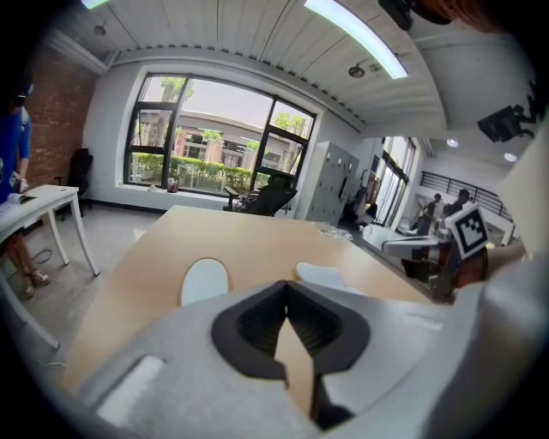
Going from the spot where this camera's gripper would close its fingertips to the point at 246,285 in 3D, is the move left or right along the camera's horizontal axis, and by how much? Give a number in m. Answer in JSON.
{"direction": "left", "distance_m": 0.086}

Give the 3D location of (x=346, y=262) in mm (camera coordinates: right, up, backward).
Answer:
(280, -194, -483)

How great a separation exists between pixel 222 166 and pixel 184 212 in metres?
1.986

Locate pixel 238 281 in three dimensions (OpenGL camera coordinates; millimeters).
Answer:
(-99, -155, -278)

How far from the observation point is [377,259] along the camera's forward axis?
184.2cm

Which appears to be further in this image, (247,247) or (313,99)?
(313,99)

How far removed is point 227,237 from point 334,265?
41.4 centimetres

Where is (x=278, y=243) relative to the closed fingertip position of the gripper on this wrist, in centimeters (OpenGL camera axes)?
(-1.3, -5.7, -39.8)

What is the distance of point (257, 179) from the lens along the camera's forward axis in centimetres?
245.2

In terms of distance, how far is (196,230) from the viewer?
0.429 metres

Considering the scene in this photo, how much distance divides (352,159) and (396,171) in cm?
342.2

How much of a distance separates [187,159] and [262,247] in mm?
2413

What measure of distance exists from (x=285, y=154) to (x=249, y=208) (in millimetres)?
1664

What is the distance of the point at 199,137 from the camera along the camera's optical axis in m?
1.833

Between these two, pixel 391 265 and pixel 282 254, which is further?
pixel 391 265

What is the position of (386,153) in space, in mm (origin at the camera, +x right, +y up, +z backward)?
(3473, 2071, -3218)

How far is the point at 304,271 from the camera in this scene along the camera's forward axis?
351 mm

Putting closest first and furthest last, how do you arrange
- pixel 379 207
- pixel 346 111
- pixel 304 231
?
pixel 304 231
pixel 346 111
pixel 379 207

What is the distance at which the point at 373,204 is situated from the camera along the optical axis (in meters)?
3.156

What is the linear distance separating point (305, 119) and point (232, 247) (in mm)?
2909

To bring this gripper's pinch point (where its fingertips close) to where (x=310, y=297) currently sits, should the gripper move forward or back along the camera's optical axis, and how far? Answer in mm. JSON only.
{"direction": "back", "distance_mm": 33}

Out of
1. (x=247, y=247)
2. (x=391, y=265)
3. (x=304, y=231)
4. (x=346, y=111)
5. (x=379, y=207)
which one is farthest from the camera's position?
(x=379, y=207)

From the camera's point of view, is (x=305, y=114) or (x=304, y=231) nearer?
(x=304, y=231)

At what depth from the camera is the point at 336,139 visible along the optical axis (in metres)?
2.326

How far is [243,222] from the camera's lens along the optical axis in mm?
618

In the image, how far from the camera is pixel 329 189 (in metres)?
2.215

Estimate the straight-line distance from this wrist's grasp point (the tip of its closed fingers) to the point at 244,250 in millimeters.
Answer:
326
